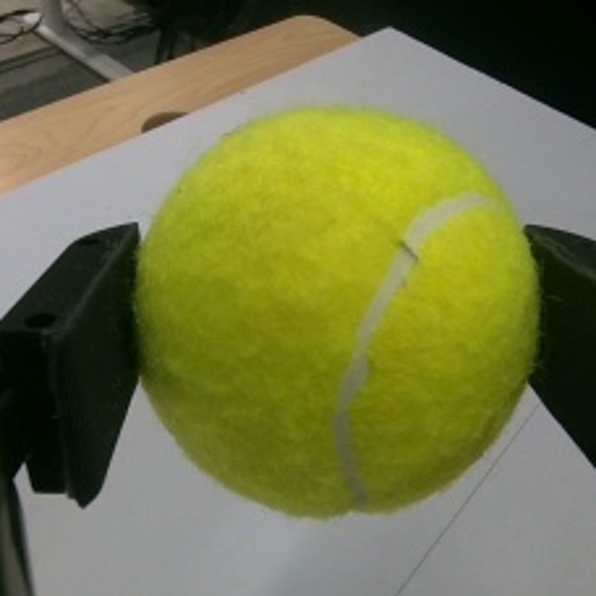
Let me know the depth of the tennis ball.
A) 29.7 cm
B) 2.9 cm
C) 6.3 cm
D) 13.7 cm
-> C
Tell me the width of the tennis ball in the real world.
A) 2.9 cm
B) 5.5 cm
C) 10.4 cm
D) 1.6 cm
-> B
